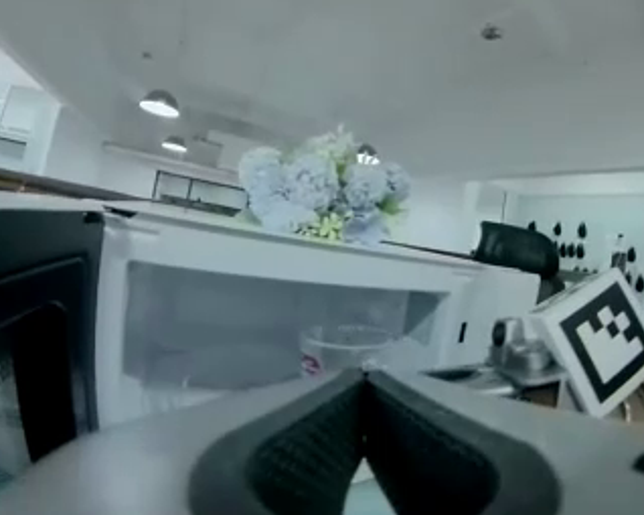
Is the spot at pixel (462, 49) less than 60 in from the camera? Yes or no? no
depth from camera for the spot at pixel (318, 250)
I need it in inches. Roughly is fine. From where the picture was taken, the spot at pixel (318, 250) is about 9 in away.
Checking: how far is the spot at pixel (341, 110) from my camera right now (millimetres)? In this image, the depth of the spot at pixel (341, 110) is roughly 4913 mm.
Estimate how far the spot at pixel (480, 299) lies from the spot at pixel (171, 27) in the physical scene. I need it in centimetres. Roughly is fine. Taking depth into account, the spot at pixel (171, 27) and the spot at pixel (480, 299) are 464 cm apart.
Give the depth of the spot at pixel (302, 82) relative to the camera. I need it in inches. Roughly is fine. From where the picture was taken, the spot at pixel (302, 82) is about 170 in away.
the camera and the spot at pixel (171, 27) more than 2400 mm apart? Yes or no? yes
